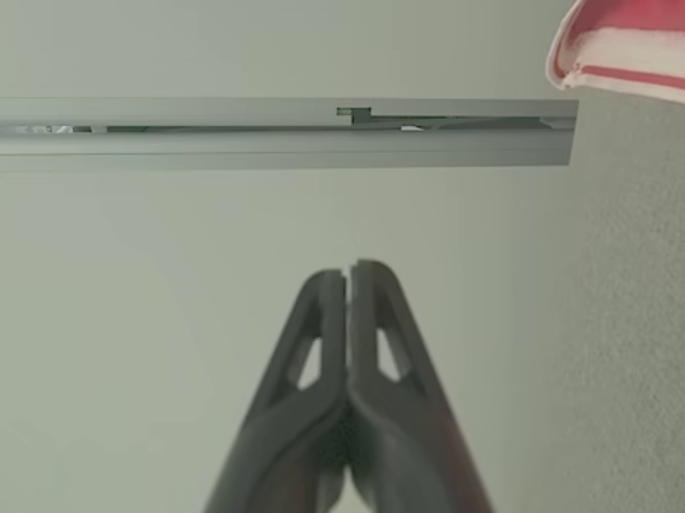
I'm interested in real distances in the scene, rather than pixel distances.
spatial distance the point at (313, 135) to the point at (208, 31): 154 mm
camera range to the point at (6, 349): 932 mm
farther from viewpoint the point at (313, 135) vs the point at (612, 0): The point at (313, 135)
